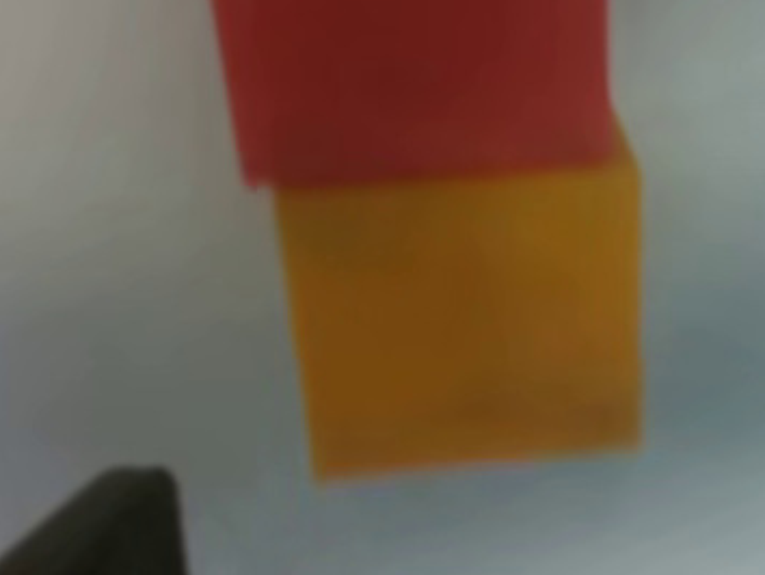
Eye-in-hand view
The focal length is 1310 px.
teleop check: sideways distance from claw to the orange block, in centimetres?
Left: 0.9 centimeters.
In the end effector frame, what up/down move lines me up with the orange block, in centimetres?
Up: 0.5 centimeters.
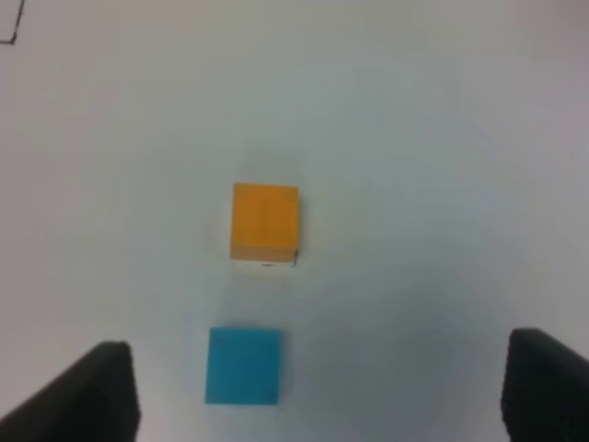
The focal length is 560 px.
teleop check: sideways distance from claw to the orange block, in centimetres?
Left: 1.5 centimeters.
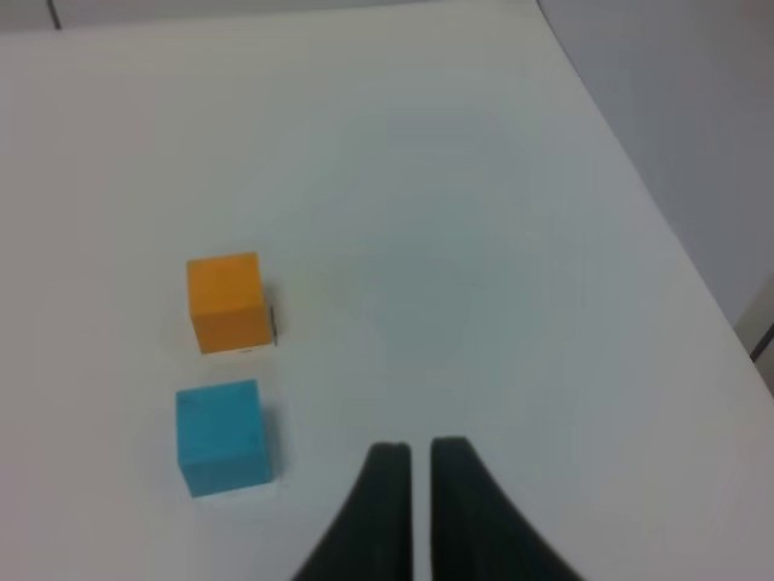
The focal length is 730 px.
teleop check: sideways distance from claw to the orange block, in centimetres?
Left: 8.5 centimeters.
